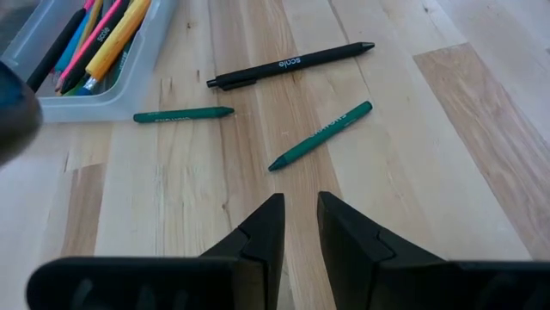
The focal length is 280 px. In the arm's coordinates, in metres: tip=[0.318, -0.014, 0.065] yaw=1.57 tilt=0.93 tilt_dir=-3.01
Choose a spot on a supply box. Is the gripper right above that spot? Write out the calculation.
Supply box: pixel (94, 105)
Spot straight below the gripper: (314, 252)
Gap right in the picture ≈ -0.159 m
Gap up in the picture ≈ 0.107 m
Picture right, in the arm's axes = (cos(yaw), sin(yaw)) = (cos(1.57), sin(1.57)) = (0.001, 1.000)
Picture up, in the arm's axes = (-sin(yaw), cos(yaw)) = (-1.000, 0.001)
Move = gap right × picture right + gap up × picture up = -0.159 × (0.001, 1.000) + 0.107 × (-1.000, 0.001) = (-0.107, -0.159) m
Goal = tip + move = (0.318, -0.014) + (-0.107, -0.159) = (0.211, -0.173) m
Length of the move = √((-0.107)² + (-0.159)²) = 0.192 m
Lined up (within 0.02 m)? 0.192 ≥ 0.02, so no
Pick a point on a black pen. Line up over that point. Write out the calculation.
Black pen: pixel (292, 63)
Spot straight below the gripper: (314, 252)
Gap right in the picture ≈ -0.006 m
Gap up in the picture ≈ 0.152 m
Picture right, in the arm's axes = (cos(yaw), sin(yaw)) = (cos(1.57), sin(1.57)) = (0.001, 1.000)
Picture up, in the arm's axes = (-sin(yaw), cos(yaw)) = (-1.000, 0.001)
Move = gap right × picture right + gap up × picture up = -0.006 × (0.001, 1.000) + 0.152 × (-1.000, 0.001) = (-0.152, -0.006) m
Goal = tip + move = (0.318, -0.014) + (-0.152, -0.006) = (0.166, -0.020) m
Length of the move = √((-0.152)² + (-0.006)²) = 0.152 m
Lined up before the move (within 0.02 m)? 0.152 ≥ 0.02, so no
